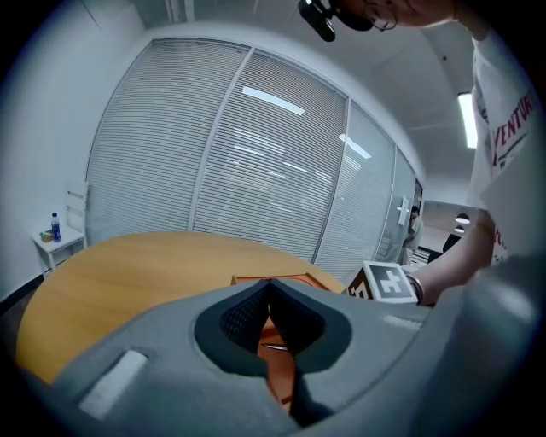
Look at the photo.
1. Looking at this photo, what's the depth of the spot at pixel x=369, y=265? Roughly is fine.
About 14 centimetres
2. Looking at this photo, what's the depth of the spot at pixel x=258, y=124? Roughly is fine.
About 83 centimetres
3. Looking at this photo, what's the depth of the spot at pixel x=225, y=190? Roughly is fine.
About 85 centimetres
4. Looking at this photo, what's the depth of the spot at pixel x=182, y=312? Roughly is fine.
About 6 centimetres
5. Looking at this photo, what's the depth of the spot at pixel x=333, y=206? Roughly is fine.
About 115 centimetres
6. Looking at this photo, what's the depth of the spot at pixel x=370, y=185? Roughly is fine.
About 129 centimetres
